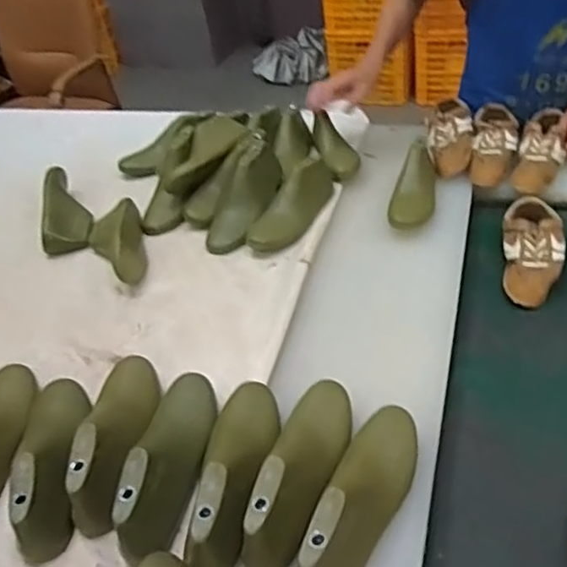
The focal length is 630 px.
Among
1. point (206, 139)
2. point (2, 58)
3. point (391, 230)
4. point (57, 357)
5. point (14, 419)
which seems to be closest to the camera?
point (14, 419)

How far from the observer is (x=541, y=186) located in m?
1.074

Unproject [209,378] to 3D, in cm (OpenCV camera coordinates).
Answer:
(-9.2, 12.4, 82.9)

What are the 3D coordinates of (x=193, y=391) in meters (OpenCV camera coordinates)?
(-0.108, 0.134, 0.795)

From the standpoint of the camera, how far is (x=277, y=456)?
63.3 cm

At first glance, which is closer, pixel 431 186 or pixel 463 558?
pixel 463 558

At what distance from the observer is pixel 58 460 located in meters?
0.734

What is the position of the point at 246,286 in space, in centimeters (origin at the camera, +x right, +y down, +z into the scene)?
(-5.5, 0.5, 99.7)

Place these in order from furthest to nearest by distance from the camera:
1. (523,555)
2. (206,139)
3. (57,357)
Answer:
(206,139) → (57,357) → (523,555)

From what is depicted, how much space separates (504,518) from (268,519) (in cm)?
28.0

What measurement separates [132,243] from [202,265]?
116 mm

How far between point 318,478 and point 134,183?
2.844 ft

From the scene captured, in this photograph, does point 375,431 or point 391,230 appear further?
point 391,230

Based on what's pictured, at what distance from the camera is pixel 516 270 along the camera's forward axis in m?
0.954

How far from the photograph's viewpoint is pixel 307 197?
111.1cm

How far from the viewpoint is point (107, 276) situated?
1059 mm

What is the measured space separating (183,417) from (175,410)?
0.064ft

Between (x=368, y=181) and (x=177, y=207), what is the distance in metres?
0.352

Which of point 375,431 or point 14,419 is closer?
point 375,431

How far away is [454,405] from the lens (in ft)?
2.629

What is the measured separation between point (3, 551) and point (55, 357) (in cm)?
27.9

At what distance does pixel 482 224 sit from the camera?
111.8cm

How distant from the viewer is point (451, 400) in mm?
806
